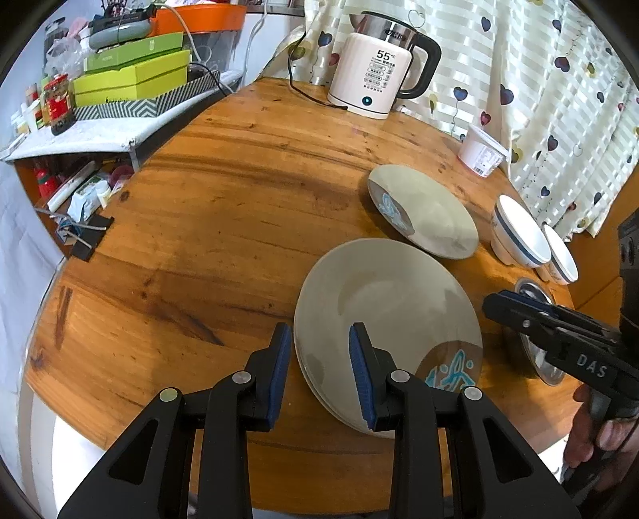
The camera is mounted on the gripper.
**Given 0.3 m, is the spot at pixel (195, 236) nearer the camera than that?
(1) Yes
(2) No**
(1)

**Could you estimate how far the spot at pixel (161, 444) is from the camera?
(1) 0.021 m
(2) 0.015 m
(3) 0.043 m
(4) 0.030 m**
(3)

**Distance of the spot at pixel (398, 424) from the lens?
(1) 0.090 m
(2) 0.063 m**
(2)

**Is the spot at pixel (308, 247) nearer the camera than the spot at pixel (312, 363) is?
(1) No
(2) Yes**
(1)

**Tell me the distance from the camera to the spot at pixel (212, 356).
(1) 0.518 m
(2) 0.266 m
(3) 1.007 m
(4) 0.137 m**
(4)

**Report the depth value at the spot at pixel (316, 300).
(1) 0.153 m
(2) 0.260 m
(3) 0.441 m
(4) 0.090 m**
(1)

